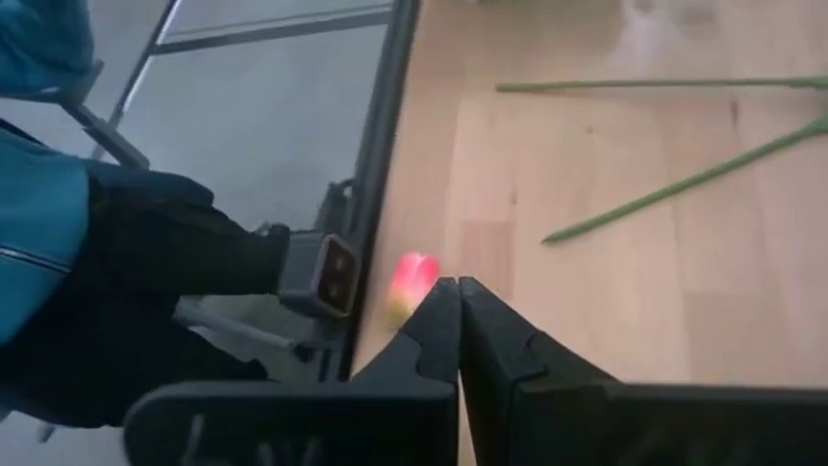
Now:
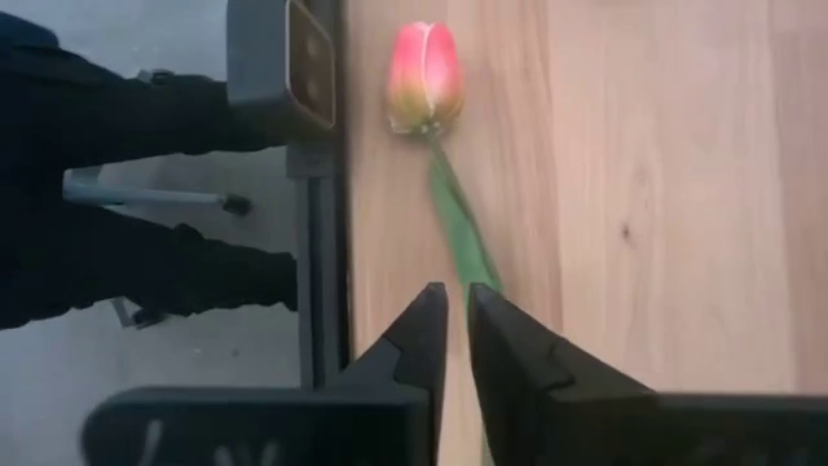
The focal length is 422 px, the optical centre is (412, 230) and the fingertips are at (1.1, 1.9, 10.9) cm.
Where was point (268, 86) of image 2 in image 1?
[302, 288]
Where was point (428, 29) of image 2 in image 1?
[421, 258]
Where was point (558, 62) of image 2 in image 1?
[516, 291]
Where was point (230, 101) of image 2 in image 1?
[280, 292]
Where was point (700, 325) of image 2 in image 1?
out of view
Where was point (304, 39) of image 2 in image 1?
[335, 259]
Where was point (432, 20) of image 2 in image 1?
[426, 253]
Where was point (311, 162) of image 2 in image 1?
[328, 338]
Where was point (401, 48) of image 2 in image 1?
[400, 269]
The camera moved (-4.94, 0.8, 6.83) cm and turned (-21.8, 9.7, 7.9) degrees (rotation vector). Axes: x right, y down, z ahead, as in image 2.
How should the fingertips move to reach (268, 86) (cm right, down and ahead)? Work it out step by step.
Same point in image 1: (302, 288)
Lens distortion: small
Corrected for the turn = (302, 288) rotated by (21.8, -9.7, -7.9) degrees = (217, 145)
Parallax in y = 145 − 86 = 59 px
Pixels from centre = 145 − 230 = -85 px
Depth = (focal length × move down − pixels from centre × move ahead) ÷ parallax = (422 × 0.8 − (-85) × 6.83) ÷ 59 = (337.6 − (-580.55)) ÷ 59 = 918.15 ÷ 59 = 15.6 cm
Right of the camera = (x − centre x) × depth ÷ focal length = (268 − 412) × 15.6 ÷ 422 = -5.3 cm
Down from the camera = (y − centre y) × depth ÷ focal length = (86 − 230) × 15.6 ÷ 422 = -5.3 cm
From the fingertips = (right, down, depth) − fingertips = (-5.3, -5.3, 15.6) − (1.1, 1.9, 10.9) = (-6.4, -7.2, 4.7) cm
Between the fingers? no
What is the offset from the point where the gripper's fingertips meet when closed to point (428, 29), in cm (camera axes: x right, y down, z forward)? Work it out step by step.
Same point in image 1: (421, 258)
Lens distortion: small
Corrected for the turn = (421, 258) rotated by (21.8, -9.7, -7.9) degrees = (339, 96)
Parallax in x = 339 − 428 = -89 px
Pixels from centre = 339 − 412 = -73 px
Depth = (focal length × move right − pixels from centre × move ahead) ÷ parallax = (422 × (-4.94) − (-73) × 6.83) ÷ (-89) = (-2084.68 − (-498.59)) ÷ (-89) = -1586.09 ÷ (-89) = 17.8 cm
Right of the camera = (x − centre x) × depth ÷ focal length = (428 − 412) × 17.8 ÷ 422 = 0.7 cm
Down from the camera = (y − centre y) × depth ÷ focal length = (29 − 230) × 17.8 ÷ 422 = -8.5 cm
From the fingertips = (right, down, depth) − fingertips = (0.7, -8.5, 17.8) − (1.1, 1.9, 10.9) = (-0.4, -10.4, 6.9) cm
Between the fingers? no
